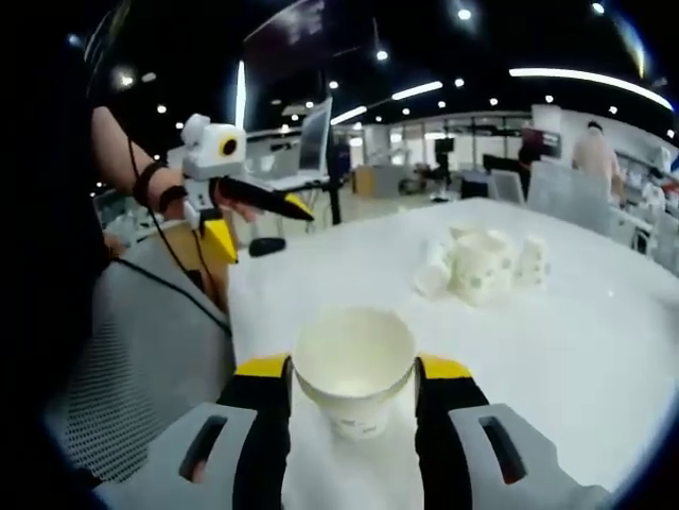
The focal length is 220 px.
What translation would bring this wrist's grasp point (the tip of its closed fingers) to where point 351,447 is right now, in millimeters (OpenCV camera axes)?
(-11, 95, 5)

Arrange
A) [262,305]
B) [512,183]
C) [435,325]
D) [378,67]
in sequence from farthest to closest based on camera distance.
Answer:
[378,67] > [512,183] > [262,305] > [435,325]

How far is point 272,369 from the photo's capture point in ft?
0.279

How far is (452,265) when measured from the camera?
30.6 centimetres

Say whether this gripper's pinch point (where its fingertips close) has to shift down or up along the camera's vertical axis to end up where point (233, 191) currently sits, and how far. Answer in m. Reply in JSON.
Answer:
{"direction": "up", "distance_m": 0.147}

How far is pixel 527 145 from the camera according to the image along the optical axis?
1867 millimetres

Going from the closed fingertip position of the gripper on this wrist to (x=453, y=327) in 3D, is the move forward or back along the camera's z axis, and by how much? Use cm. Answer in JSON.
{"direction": "forward", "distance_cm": 12.5}

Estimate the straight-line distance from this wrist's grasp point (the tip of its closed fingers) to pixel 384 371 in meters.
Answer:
0.037

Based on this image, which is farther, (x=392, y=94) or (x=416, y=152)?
(x=416, y=152)

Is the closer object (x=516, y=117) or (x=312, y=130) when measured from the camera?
(x=312, y=130)

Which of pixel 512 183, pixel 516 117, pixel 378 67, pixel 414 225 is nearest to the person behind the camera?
pixel 414 225

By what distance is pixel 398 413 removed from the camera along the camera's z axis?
6.28 inches

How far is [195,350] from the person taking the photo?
0.196 metres

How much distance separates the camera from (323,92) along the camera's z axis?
0.650 metres

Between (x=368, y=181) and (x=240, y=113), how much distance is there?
3.491 m

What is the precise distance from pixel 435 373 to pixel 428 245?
28.7 cm

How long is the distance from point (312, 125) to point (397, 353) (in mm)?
782

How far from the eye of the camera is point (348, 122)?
5.113m

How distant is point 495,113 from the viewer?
12.037ft

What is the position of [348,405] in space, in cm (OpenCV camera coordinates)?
(-0.1, 6.4, 8.4)

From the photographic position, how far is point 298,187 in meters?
0.595

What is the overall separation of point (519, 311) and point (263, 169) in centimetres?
608.7

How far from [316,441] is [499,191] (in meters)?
2.337

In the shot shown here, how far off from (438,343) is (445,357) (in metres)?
0.022

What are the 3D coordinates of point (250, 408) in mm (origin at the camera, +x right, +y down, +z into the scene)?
(-33, 50, 57)

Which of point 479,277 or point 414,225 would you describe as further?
point 414,225

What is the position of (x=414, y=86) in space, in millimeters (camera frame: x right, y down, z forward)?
(1279, -3514, 3478)
